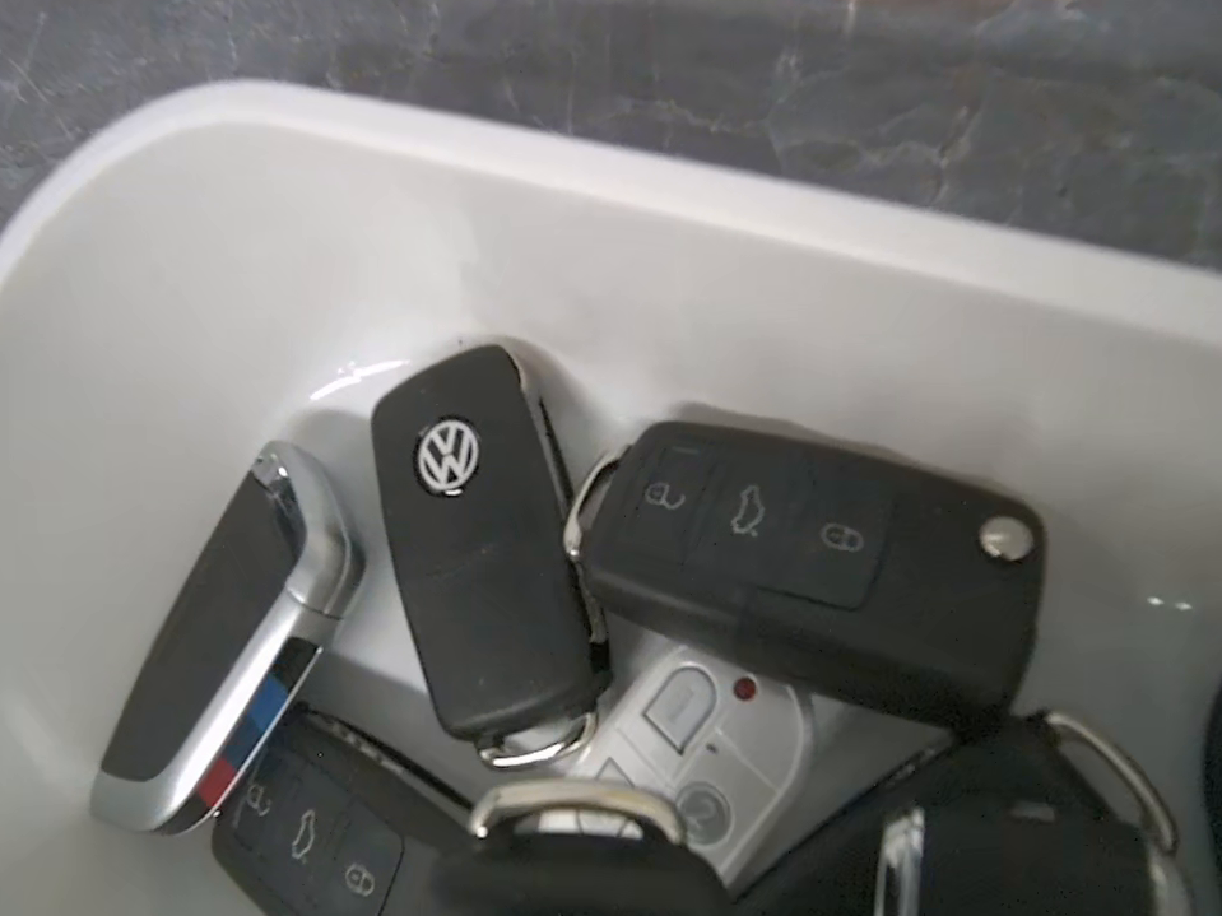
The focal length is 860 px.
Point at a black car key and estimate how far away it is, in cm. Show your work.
Pixel: (844, 571)
Edges: (601, 503), (1034, 629)
Size in pixels = √((1034 − 601)² + (629 − 503)²) = 451 px
Physical size ≈ 6.4 cm
Distance = focal length × physical size ÷ size in pixels = 860 × 6.4 ÷ 451 = 12.2 cm
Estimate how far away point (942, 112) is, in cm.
14.8
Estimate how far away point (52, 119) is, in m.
0.240
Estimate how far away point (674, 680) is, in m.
0.137
